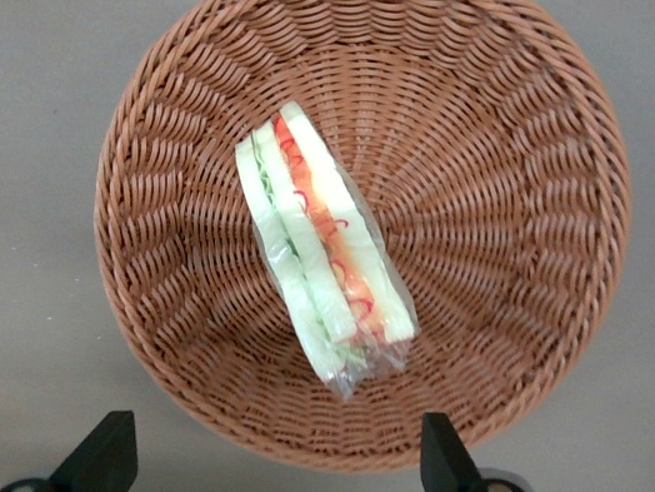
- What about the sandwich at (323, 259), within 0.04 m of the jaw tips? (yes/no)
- No.
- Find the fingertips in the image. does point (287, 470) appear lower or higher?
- Lower.
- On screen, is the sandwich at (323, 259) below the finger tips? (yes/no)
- No.
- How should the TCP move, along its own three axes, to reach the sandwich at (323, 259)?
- Right by 0.015 m, then up by 0.044 m, then forward by 0.066 m.
